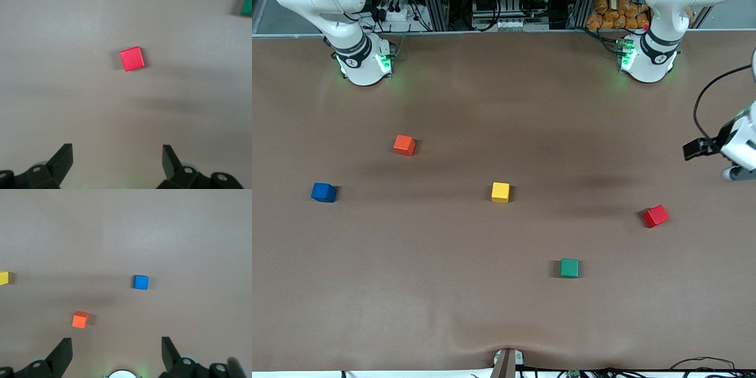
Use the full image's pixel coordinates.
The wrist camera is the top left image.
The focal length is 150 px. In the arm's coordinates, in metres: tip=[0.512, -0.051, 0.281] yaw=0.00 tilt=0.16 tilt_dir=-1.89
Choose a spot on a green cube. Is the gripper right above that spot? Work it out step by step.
Green cube: pixel (246, 7)
Where the gripper would land: (128, 93)
Offset right in the picture ≈ 0.285 m
Offset up in the picture ≈ 0.210 m
Picture right, in the arm's axes = (cos(yaw), sin(yaw)) = (cos(0.00), sin(0.00)) = (1.000, 0.000)
Picture up, in the arm's axes = (-sin(yaw), cos(yaw)) = (0.000, 1.000)
Move = offset right × picture right + offset up × picture up = 0.285 × (1.000, 0.000) + 0.210 × (0.000, 1.000) = (0.285, 0.210) m
Goal = tip + move = (0.512, -0.051) + (0.285, 0.210) = (0.797, 0.159) m
Length of the move = √(0.285² + 0.210²) = 0.354 m
Lined up (within 0.02 m)? 0.354 ≥ 0.02, so no
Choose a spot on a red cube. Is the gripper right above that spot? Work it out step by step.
Red cube: pixel (132, 58)
Where the gripper would land: (128, 93)
Offset right in the picture ≈ 0.012 m
Offset up in the picture ≈ 0.098 m
Picture right, in the arm's axes = (cos(yaw), sin(yaw)) = (cos(0.00), sin(0.00)) = (1.000, 0.000)
Picture up, in the arm's axes = (-sin(yaw), cos(yaw)) = (0.000, 1.000)
Move = offset right × picture right + offset up × picture up = 0.012 × (1.000, 0.000) + 0.098 × (0.000, 1.000) = (0.012, 0.098) m
Goal = tip + move = (0.512, -0.051) + (0.012, 0.098) = (0.524, 0.047) m
Length of the move = √(0.012² + 0.098²) = 0.099 m
Lined up (within 0.02 m)? 0.099 ≥ 0.02, so no
